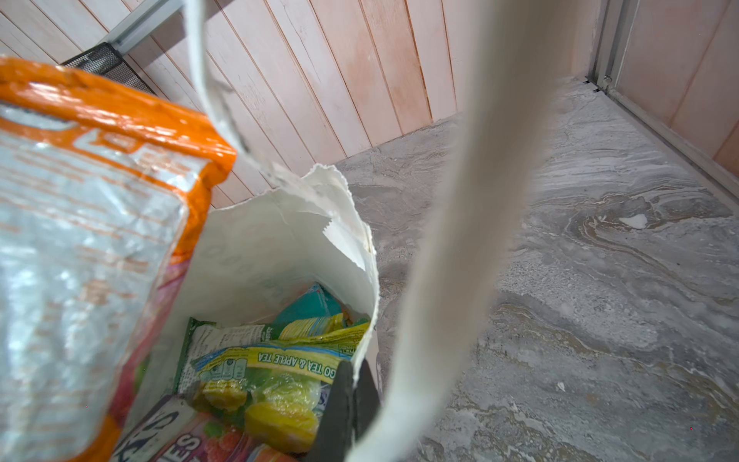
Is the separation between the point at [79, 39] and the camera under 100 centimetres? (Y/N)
Y
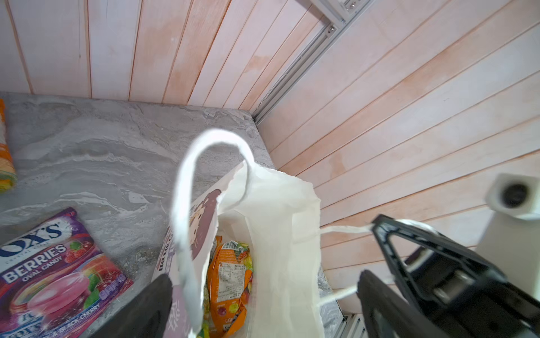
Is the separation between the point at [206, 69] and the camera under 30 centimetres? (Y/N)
N
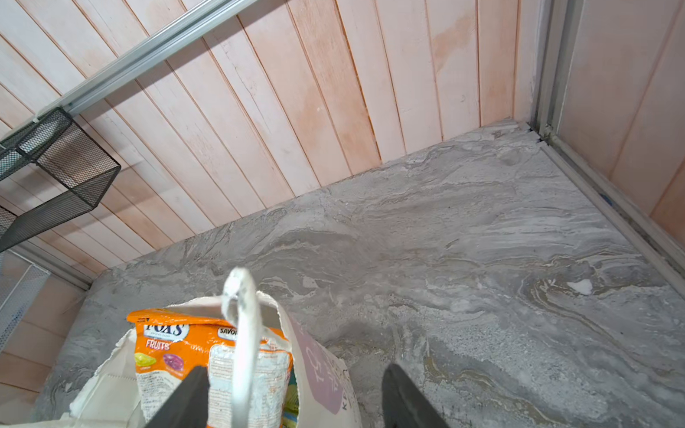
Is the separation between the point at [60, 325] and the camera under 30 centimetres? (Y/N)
N
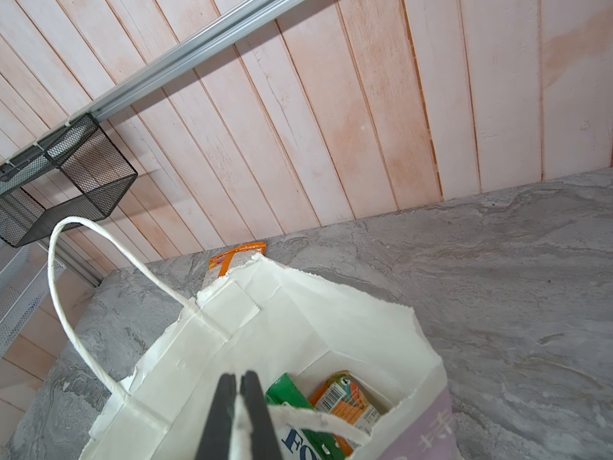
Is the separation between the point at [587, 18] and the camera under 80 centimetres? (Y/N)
Y
